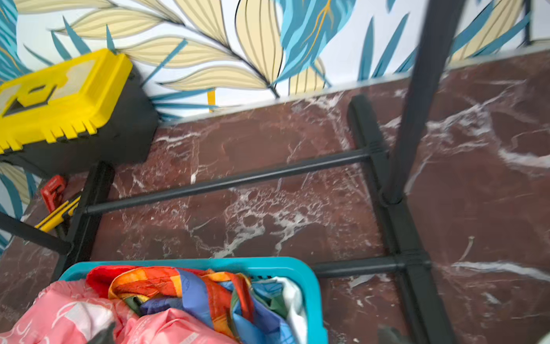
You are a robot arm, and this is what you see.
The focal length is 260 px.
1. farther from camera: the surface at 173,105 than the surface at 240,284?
yes
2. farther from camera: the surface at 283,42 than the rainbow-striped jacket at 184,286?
yes
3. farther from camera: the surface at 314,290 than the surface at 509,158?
no
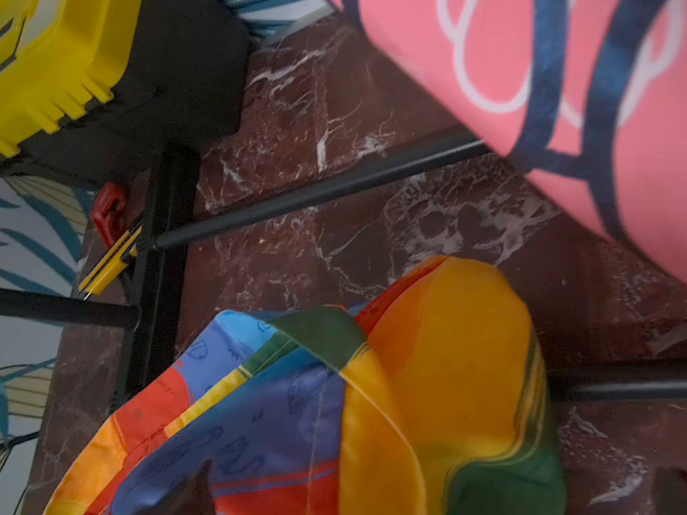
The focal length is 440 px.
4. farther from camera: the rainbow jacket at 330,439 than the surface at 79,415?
no
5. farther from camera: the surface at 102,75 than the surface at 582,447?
yes
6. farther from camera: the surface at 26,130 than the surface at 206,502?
yes
